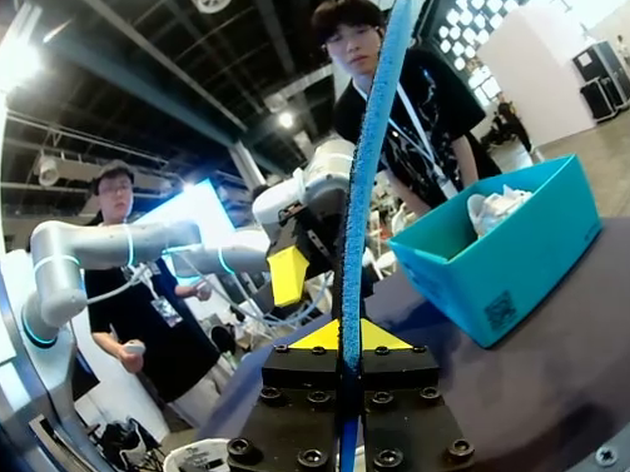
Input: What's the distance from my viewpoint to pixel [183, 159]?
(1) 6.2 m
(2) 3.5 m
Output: (1) 6.2 m
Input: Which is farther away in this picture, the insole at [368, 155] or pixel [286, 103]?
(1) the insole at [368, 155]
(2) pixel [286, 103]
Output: (2) pixel [286, 103]
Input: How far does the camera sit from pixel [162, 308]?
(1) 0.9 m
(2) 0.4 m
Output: (1) 0.9 m
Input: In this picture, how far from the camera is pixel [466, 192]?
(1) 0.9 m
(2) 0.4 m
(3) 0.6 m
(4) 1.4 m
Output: (3) 0.6 m
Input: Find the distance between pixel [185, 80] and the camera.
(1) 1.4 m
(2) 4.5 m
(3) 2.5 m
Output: (2) 4.5 m
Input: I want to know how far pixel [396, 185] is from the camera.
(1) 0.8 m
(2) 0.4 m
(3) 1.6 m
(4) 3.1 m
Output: (1) 0.8 m
